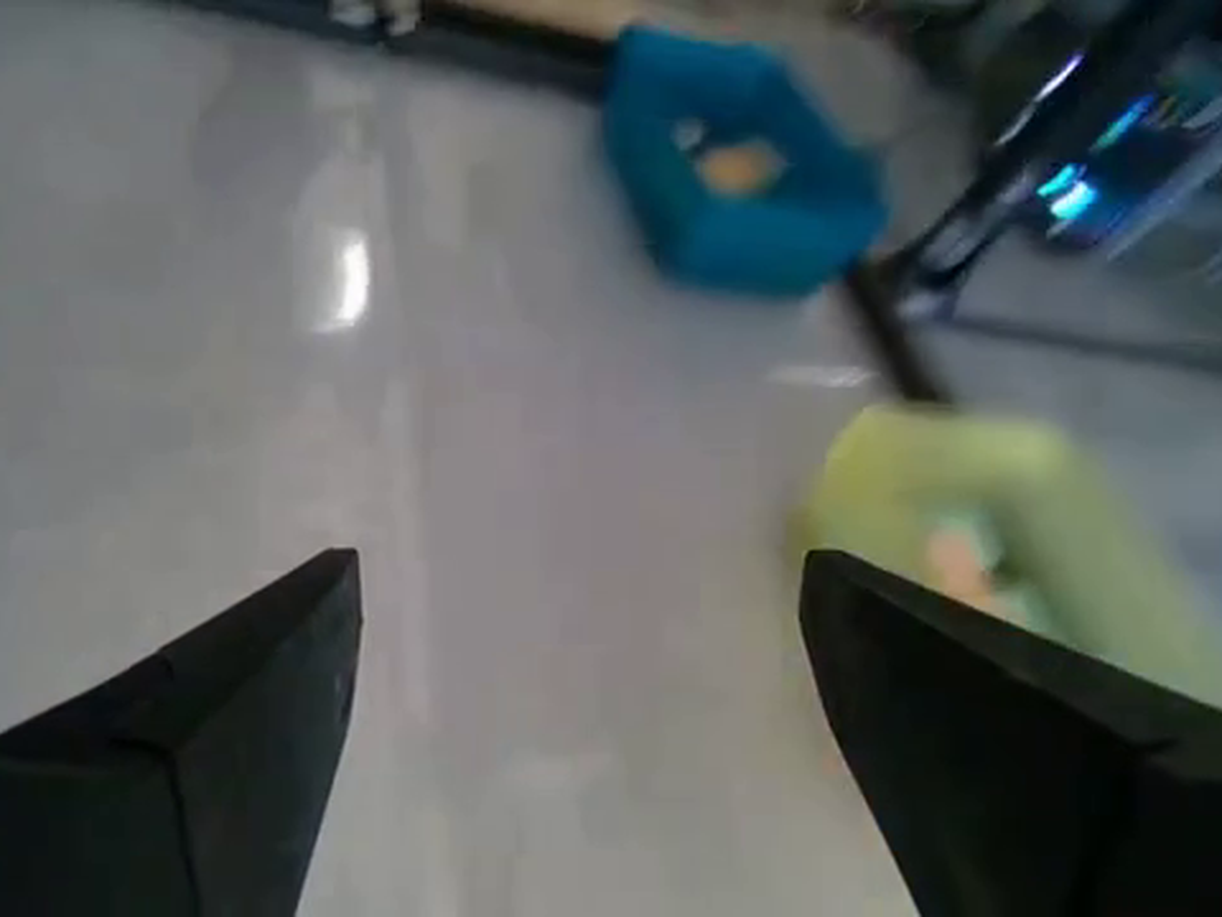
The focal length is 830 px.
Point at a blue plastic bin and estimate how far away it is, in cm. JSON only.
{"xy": [765, 243], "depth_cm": 45.8}
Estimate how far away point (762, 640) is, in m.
0.34
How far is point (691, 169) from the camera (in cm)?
43.8
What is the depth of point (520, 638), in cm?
31.0
